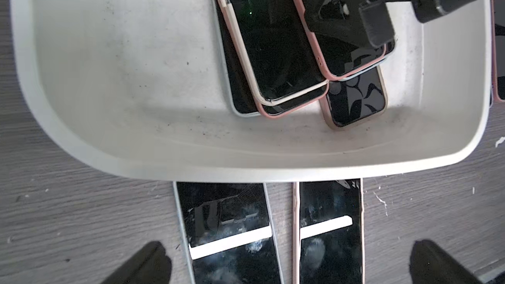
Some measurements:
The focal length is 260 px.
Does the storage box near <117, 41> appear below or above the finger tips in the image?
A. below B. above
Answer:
B.
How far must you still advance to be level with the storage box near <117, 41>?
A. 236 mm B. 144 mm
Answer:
B.
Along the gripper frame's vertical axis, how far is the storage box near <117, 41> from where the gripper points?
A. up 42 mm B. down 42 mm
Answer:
A.
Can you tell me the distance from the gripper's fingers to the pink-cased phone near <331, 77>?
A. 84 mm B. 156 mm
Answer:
B.
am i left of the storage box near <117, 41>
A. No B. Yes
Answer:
A.
